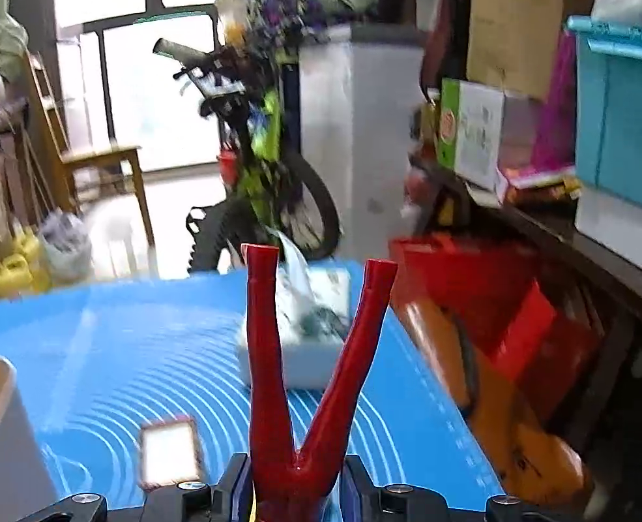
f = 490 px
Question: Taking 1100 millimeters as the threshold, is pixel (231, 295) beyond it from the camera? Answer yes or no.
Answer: no

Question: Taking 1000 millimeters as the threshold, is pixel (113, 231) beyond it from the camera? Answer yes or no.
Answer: yes

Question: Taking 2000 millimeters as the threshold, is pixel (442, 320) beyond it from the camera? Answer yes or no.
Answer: no

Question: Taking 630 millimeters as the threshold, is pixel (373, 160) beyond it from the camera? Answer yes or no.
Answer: yes

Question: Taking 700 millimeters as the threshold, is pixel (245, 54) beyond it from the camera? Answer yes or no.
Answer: yes

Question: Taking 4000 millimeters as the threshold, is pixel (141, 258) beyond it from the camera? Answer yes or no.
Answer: no

